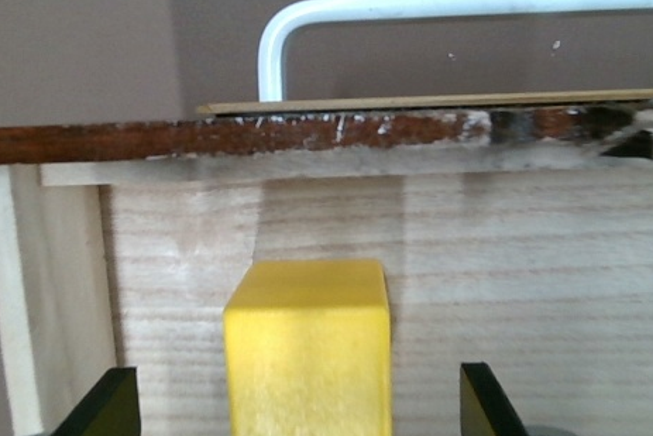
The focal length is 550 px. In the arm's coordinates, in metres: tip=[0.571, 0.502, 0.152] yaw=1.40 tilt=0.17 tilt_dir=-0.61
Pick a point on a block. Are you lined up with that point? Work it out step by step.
Block: pixel (309, 360)
Going straight down, the gripper lands at: (300, 374)
Error right in the image ≈ 0.004 m
Error up in the image ≈ 0.009 m
Image right, in the arm's axes = (cos(yaw), sin(yaw)) = (cos(1.40), sin(1.40)) = (0.170, 0.985)
Image up, in the arm's axes = (-sin(yaw), cos(yaw)) = (-0.985, 0.170)
Move = error right × image right + error up × image up = 0.004 × (0.170, 0.985) + 0.009 × (-0.985, 0.170) = (-0.008, 0.005) m
New position = tip + move = (0.571, 0.502) + (-0.008, 0.005) = (0.563, 0.507) m
Length of the move = √((-0.008)² + 0.005²) = 0.009 m
Lined up (within 0.02 m)? 0.009 < 0.02, so yes
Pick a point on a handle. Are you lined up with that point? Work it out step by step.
Handle: pixel (516, 2)
Going straight down, the gripper lands at: (300, 374)
Error right in the image ≈ 0.063 m
Error up in the image ≈ 0.108 m
Image right, in the arm's axes = (cos(yaw), sin(yaw)) = (cos(1.40), sin(1.40)) = (0.170, 0.985)
Image up, in the arm's axes = (-sin(yaw), cos(yaw)) = (-0.985, 0.170)
Move = error right × image right + error up × image up = 0.063 × (0.170, 0.985) + 0.108 × (-0.985, 0.170) = (-0.096, 0.080) m
New position = tip + move = (0.571, 0.502) + (-0.096, 0.080) = (0.475, 0.582) m
Length of the move = √((-0.096)² + 0.080²) = 0.125 m
Lined up (within 0.02 m)? 0.125 ≥ 0.02, so no
